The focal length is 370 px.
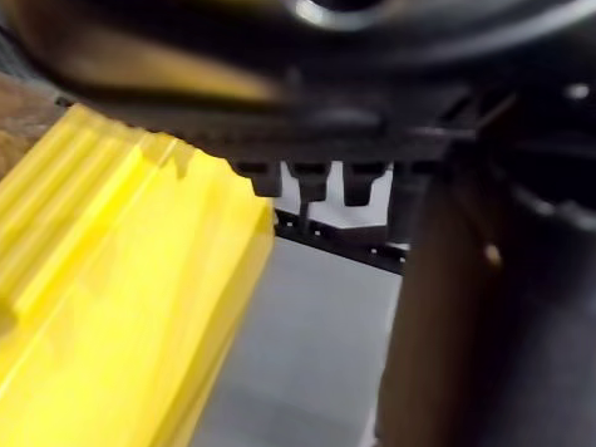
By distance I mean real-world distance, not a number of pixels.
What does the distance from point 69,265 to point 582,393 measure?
8.01 inches

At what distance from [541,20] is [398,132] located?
0.068ft

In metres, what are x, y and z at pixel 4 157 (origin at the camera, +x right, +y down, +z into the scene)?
(-0.275, -0.061, 0.381)

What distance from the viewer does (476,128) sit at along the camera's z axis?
1.97 inches

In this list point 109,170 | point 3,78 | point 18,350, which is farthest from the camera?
point 3,78

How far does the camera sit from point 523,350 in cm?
3.5

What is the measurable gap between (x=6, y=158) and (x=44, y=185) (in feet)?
0.855

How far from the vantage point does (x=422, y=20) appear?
4.0 centimetres

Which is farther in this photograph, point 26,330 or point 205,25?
point 26,330

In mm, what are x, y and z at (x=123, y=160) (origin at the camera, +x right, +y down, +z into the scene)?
(-90, -32, 207)

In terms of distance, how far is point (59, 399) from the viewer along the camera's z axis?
21.0cm

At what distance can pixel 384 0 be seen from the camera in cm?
4.0

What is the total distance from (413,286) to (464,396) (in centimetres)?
1.6

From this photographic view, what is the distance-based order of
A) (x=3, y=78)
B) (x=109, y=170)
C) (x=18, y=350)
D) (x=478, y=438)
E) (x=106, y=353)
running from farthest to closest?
1. (x=3, y=78)
2. (x=106, y=353)
3. (x=109, y=170)
4. (x=18, y=350)
5. (x=478, y=438)

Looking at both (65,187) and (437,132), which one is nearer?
(437,132)

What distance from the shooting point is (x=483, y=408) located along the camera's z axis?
0.125 ft

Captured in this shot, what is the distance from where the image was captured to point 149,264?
0.880 feet

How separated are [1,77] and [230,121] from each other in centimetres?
54.8

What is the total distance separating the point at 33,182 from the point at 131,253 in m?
0.073

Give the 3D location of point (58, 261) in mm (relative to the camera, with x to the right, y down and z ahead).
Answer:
(-107, 18, 178)

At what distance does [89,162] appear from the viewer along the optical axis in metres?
0.191

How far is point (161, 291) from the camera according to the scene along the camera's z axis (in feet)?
0.991

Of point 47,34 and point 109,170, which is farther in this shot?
point 109,170
